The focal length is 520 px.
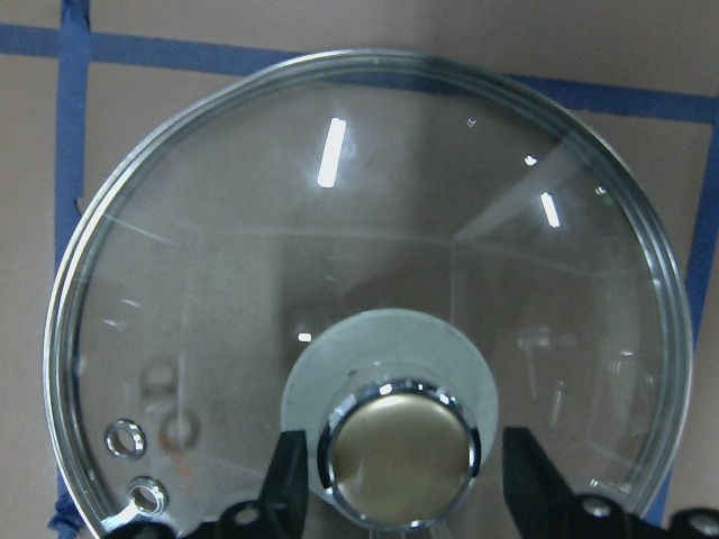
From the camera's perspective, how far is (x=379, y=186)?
0.635ft

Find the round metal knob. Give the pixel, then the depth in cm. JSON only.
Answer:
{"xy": [397, 444], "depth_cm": 14.3}

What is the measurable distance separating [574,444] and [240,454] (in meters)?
0.136

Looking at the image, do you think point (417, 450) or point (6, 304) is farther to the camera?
point (6, 304)

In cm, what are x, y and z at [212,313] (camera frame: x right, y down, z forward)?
(-5.8, 1.7, 19.8)

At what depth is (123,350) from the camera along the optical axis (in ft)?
0.651

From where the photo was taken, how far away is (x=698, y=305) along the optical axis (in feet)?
0.684

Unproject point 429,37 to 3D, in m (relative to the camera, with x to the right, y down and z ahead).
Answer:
(0.023, -0.083, 0.186)

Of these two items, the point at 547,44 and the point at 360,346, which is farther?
the point at 547,44

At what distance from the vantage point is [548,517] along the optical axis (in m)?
0.115

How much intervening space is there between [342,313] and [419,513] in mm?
79

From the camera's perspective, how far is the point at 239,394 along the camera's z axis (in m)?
0.203

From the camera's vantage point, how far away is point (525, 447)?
139mm

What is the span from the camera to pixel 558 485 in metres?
0.120

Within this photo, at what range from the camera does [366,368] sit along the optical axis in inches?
6.14

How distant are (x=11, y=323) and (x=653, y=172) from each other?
9.87 inches

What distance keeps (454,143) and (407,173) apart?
21 mm

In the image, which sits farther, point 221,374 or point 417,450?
point 221,374
